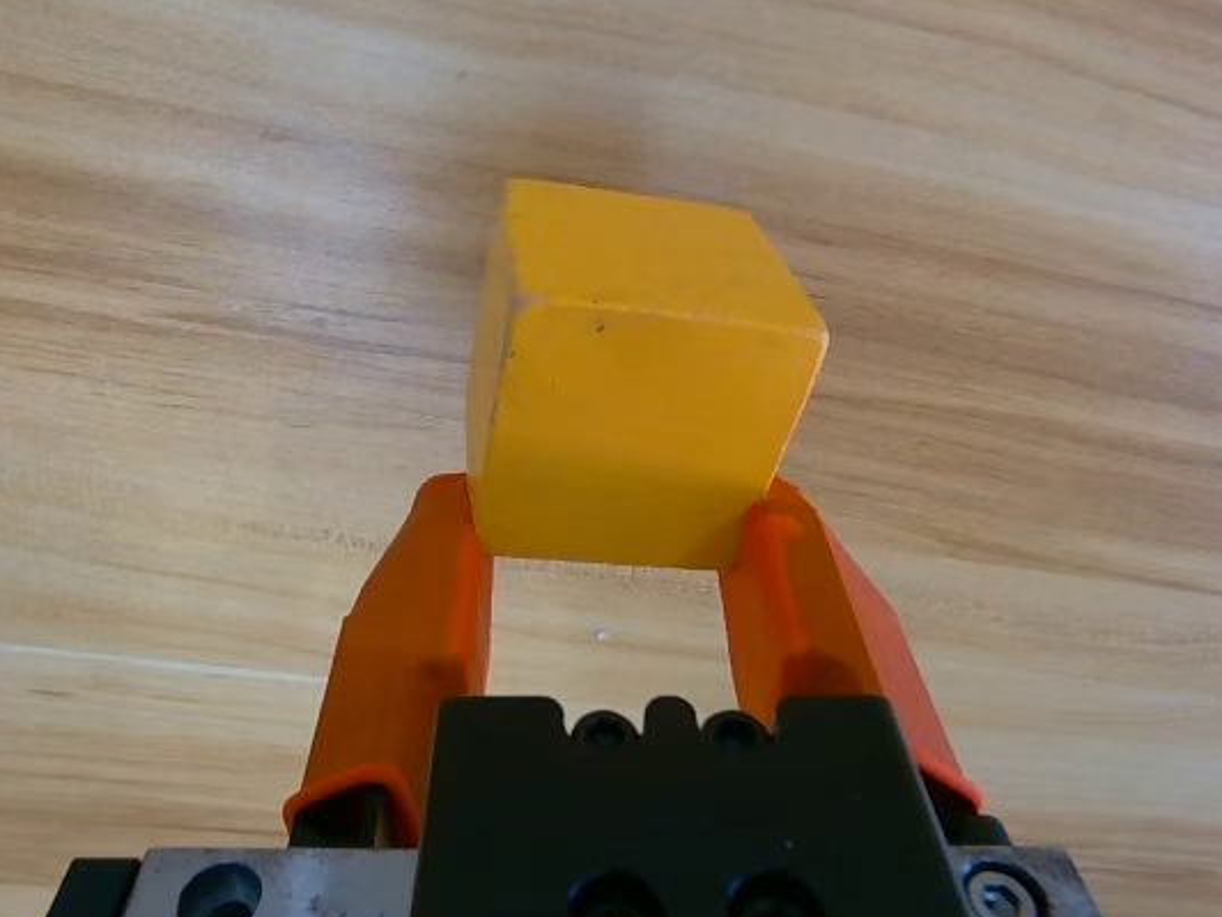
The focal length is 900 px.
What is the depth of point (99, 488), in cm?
21.1
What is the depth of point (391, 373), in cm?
20.5
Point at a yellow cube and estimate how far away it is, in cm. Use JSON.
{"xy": [651, 341], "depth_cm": 10.4}
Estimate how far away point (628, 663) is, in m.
0.250
